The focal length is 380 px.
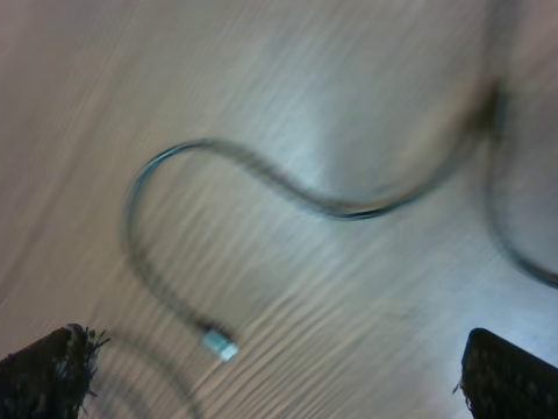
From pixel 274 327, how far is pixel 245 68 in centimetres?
20.0

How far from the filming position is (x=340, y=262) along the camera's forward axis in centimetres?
28.0

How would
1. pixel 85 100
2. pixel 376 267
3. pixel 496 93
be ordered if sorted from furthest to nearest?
pixel 85 100 → pixel 376 267 → pixel 496 93

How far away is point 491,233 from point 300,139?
14.4 cm

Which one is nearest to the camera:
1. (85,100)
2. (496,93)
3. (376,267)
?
(496,93)

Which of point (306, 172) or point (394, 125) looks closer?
point (394, 125)

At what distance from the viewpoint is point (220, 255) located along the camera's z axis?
0.303 metres

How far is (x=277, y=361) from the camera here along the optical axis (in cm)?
31.5

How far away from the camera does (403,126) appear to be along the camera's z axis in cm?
24.6

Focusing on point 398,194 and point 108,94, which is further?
point 108,94

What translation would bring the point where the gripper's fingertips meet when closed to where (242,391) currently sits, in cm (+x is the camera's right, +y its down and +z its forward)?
(-3.3, 12.5, 23.6)

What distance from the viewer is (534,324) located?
0.257 metres

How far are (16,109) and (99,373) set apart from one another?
0.251 metres

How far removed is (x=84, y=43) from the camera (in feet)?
0.941

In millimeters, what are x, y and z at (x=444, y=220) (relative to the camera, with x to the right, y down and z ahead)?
(113, 8, 255)

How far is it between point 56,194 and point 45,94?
0.083m

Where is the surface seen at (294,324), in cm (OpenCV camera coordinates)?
(1.3, 9.2, 30.2)

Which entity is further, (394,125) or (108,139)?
(108,139)

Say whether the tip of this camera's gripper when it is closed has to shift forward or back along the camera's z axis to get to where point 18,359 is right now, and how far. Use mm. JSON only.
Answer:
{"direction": "back", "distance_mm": 21}

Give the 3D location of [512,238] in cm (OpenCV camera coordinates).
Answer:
(15.5, 1.9, 24.7)

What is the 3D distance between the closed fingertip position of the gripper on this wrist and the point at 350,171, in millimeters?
184

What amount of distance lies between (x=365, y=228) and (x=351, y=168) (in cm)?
4.5

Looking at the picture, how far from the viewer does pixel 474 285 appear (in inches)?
10.26

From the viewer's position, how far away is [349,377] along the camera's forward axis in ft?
0.992

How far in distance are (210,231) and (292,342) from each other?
0.112 m

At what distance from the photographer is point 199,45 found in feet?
0.873

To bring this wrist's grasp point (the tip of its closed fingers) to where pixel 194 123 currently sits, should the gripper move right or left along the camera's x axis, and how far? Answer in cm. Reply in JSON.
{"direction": "left", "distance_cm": 6.4}
